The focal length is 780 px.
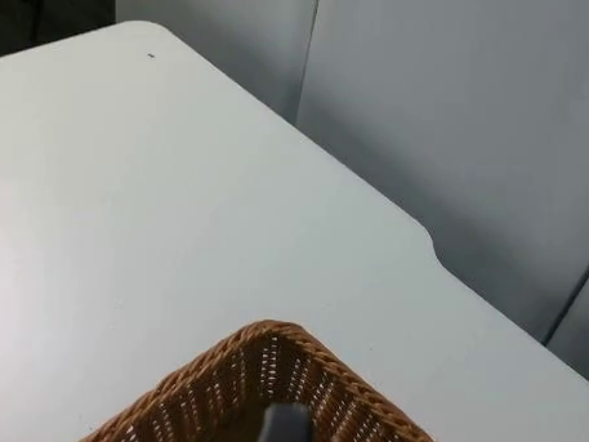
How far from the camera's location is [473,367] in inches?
27.25

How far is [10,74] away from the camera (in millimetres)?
897

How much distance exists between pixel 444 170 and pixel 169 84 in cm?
34.1

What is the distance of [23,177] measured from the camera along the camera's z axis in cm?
77.5

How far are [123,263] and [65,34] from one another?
176.9cm

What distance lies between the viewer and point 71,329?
0.648m

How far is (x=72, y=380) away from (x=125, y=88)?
413 millimetres

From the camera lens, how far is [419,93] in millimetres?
812

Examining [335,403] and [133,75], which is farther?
[133,75]

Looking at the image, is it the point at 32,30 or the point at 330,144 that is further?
the point at 32,30

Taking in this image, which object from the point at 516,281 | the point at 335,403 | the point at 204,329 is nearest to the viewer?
the point at 335,403

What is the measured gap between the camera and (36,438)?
57.0cm

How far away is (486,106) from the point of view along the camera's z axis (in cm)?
75.4

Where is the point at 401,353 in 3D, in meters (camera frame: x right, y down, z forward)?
(0.094, 0.117, 0.690)

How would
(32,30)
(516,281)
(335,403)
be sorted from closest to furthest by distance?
(335,403) < (516,281) < (32,30)

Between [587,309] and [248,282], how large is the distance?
1.040ft

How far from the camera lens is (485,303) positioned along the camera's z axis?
2.473ft

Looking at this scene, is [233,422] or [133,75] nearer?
[233,422]

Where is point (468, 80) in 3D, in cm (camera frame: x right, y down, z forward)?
(16.3, -13.2, 75.8)

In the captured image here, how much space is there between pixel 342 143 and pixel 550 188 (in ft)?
0.903

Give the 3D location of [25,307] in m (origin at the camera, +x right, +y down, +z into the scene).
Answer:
(-0.229, 0.073, 0.657)

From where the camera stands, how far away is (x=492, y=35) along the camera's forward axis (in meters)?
0.719

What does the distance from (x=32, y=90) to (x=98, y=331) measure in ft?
1.171
